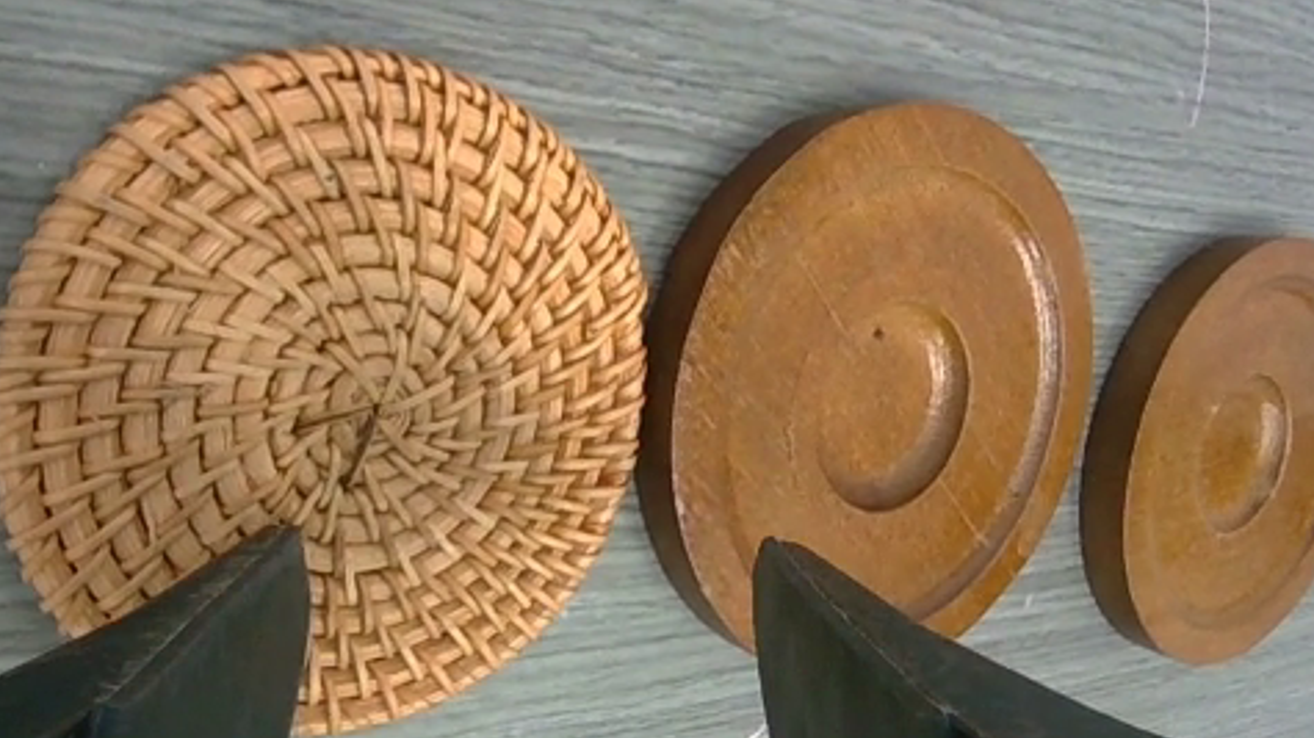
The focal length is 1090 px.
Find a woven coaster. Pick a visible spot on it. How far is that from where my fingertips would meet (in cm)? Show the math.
Where the fingertips would meet: pixel (525, 555), depth ≈ 14.9 cm
Woven coaster: pixel (330, 299), depth ≈ 14.8 cm
Ahead = object depth - fingertip depth = 14.8 - 14.9 = -0.1 cm
Right of the fingertips ≈ -2.7 cm
Down from the fingertips ≈ -3.5 cm
Straight-line distance = √(ahead² + right² + down²) = √((-0.1)² + (-2.7)² + (-3.5)²) = 4.4 cm
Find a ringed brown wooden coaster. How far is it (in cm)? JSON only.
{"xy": [870, 330], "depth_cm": 19.7}
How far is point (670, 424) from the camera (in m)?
0.17
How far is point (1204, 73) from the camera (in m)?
0.24
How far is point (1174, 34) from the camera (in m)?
0.24
